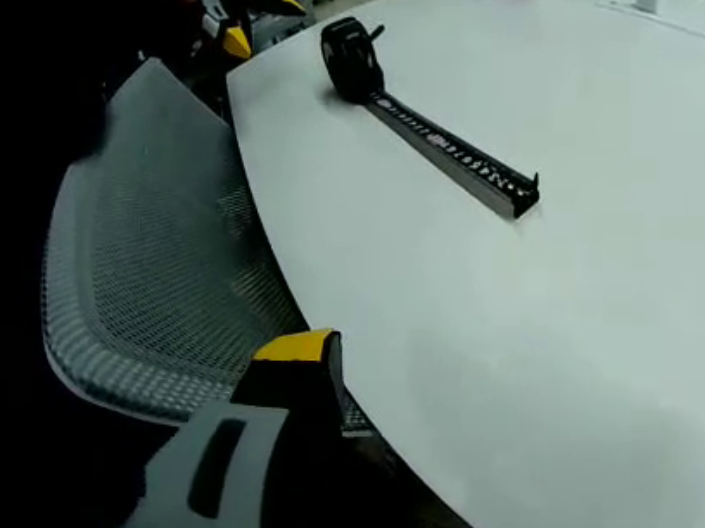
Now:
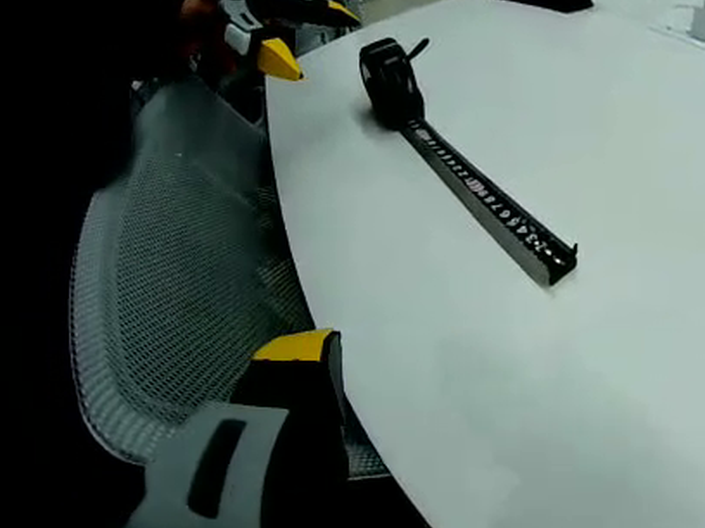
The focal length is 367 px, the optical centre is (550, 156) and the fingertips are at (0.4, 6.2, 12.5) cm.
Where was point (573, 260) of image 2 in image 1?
[536, 192]
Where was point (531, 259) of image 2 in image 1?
[494, 195]
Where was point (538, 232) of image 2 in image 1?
[499, 170]
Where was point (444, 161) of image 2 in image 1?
[406, 123]
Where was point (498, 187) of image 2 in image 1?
[459, 138]
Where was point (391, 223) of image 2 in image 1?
[356, 181]
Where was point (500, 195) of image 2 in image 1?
[461, 144]
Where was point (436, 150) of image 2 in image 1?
[397, 115]
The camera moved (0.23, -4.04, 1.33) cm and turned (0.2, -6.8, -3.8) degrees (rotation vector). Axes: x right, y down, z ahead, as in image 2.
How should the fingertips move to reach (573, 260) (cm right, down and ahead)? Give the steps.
Match in image 1: (536, 192)
Lens distortion: small
Corrected for the turn = (536, 192) rotated by (-0.2, 6.8, 3.8) degrees = (577, 194)
Disparity in y = 194 − 260 = -66 px
Pixels from centre = 194 − 156 = 38 px
Depth = (focal length × move down − pixels from centre × move ahead) ÷ disparity = (367 × (-4.04) − 38 × 1.33) ÷ (-66) = (-1482.68 − 50.54) ÷ (-66) = -1533.22 ÷ (-66) = 23.2 cm
Right of the camera ≈ 1.5 cm
Down from the camera ≈ 6.8 cm
Offset = (right, down, depth) − fingertips = (1.5, 6.8, 23.2) − (0.4, 6.2, 12.5) = (1.1, 0.6, 10.7) cm
Between the fingers? no
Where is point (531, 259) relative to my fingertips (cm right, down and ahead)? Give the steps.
Match in image 1: (494, 195)
Lens distortion: small
Corrected for the turn = (494, 195) rotated by (-0.2, 6.8, 3.8) degrees = (535, 194)
Disparity in y = 194 − 259 = -65 px
Pixels from centre = 194 − 156 = 38 px
Depth = (focal length × move down − pixels from centre × move ahead) ÷ disparity = (367 × (-4.04) − 38 × 1.33) ÷ (-65) = (-1482.68 − 50.54) ÷ (-65) = -1533.22 ÷ (-65) = 23.6 cm
Right of the camera ≈ -1.3 cm
Down from the camera ≈ 6.8 cm
Offset = (right, down, depth) − fingertips = (-1.3, 6.8, 23.6) − (0.4, 6.2, 12.5) = (-1.7, 0.6, 11.1) cm
Between the fingers? no
